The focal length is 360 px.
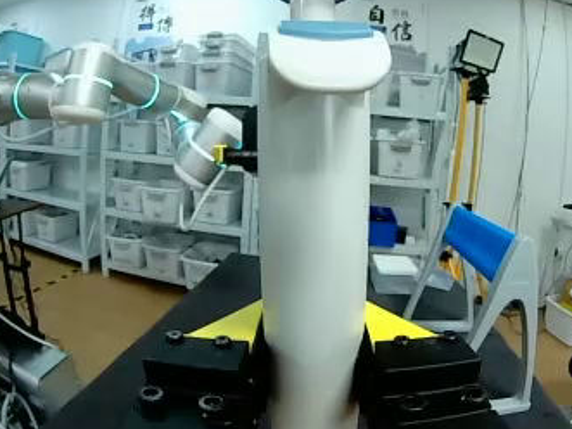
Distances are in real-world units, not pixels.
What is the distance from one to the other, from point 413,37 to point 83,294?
3.07 metres

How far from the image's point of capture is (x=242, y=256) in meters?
1.13

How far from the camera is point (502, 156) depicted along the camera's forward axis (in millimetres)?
2447

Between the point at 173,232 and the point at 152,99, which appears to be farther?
the point at 173,232

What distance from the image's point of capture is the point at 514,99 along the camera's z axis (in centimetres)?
235.6

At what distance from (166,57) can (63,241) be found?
1835 millimetres

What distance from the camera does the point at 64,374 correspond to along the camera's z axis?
106.9cm

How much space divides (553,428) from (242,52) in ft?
8.14

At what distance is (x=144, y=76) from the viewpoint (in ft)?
2.79

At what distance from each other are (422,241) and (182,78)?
1.95m

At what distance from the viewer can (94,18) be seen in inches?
111.20

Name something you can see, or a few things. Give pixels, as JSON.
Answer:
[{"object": "pipette", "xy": [311, 288]}]

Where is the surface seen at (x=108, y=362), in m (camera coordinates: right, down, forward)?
(-0.903, 0.764, 1.584)

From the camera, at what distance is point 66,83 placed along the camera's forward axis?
67.1 centimetres

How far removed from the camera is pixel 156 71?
2281mm

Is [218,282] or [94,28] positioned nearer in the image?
[218,282]

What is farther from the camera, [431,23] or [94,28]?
[94,28]

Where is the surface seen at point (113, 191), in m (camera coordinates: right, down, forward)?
(-1.355, -0.152, 2.628)
